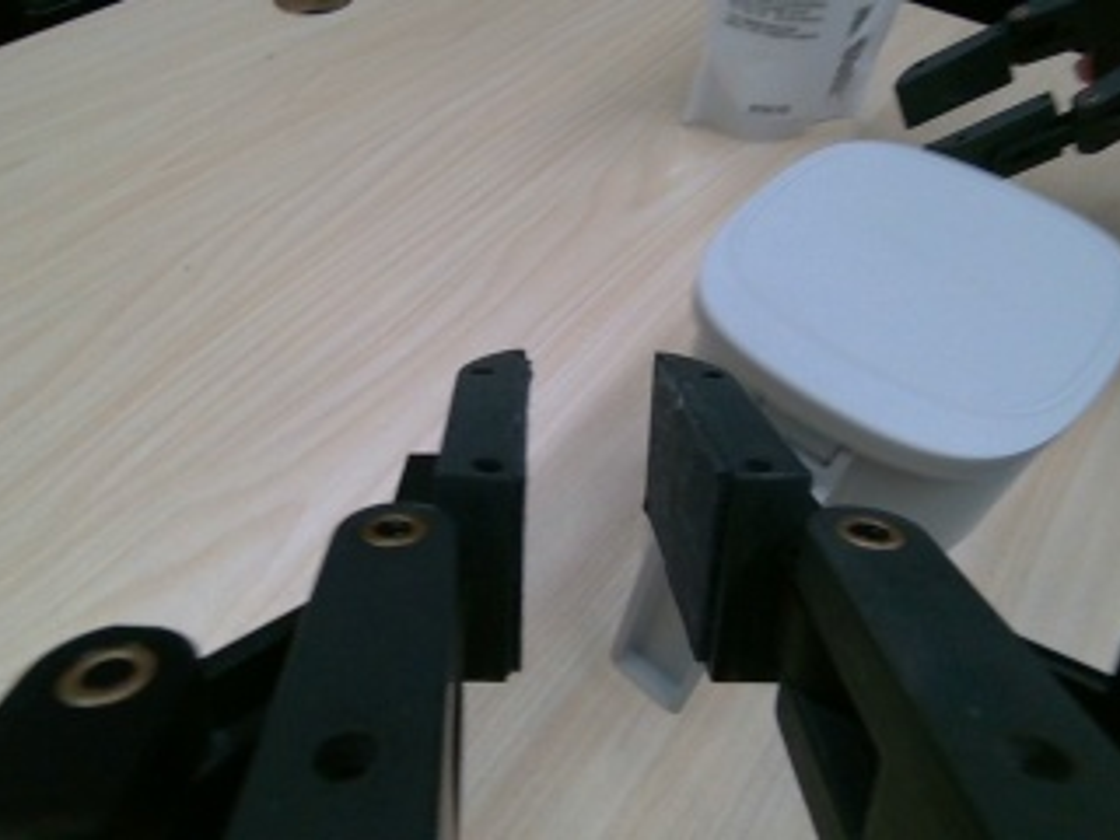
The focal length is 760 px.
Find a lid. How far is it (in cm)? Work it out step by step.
Location: (922, 299)
Endpoints: (736, 217), (1093, 396)
Apparent size = √((1093 - 736)² + (396 - 217)²) = 399 px
True size ≈ 7.2 cm
Depth = focal length × true size / apparent size = 760 × 7.2 / 399 = 13.7 cm
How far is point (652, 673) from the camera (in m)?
0.187
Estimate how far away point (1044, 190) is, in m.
0.367
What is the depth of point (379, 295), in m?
0.307
